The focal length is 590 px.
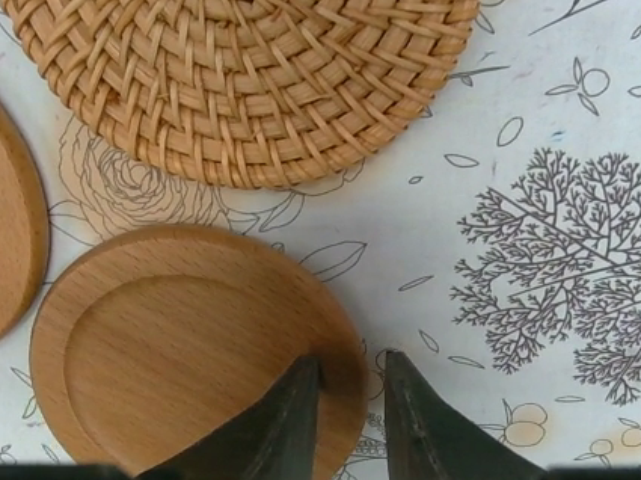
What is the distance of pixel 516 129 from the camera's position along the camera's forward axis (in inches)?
5.15

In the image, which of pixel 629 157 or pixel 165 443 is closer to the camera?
pixel 629 157

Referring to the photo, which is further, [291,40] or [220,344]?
[220,344]

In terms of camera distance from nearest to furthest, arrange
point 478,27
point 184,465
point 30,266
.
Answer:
point 184,465, point 478,27, point 30,266

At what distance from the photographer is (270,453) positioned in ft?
0.270

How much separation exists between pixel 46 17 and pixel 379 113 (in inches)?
2.82

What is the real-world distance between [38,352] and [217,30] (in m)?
0.095

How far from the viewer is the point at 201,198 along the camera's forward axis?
0.144 meters

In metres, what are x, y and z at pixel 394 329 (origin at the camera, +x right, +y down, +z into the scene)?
(0.019, 0.023, 0.151)

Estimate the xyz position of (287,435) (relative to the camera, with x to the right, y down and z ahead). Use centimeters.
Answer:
(-0.5, 3.0, 9.1)

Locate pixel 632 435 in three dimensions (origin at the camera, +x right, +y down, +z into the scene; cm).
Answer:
(8.7, 5.4, 15.5)

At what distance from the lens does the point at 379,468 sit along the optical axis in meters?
0.168

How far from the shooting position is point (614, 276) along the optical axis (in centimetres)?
14.0

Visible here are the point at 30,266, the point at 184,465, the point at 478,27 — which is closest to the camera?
the point at 184,465

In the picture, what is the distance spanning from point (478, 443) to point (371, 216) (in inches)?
2.65

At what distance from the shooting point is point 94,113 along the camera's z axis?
133mm

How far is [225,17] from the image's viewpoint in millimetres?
124

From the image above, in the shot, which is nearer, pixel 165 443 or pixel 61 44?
pixel 61 44

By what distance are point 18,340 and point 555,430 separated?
15.0 centimetres

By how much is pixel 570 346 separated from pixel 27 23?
0.478ft

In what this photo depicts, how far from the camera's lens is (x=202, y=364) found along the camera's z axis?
15.4cm

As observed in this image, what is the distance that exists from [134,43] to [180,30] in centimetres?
1.0

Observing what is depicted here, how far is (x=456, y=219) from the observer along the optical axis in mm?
139
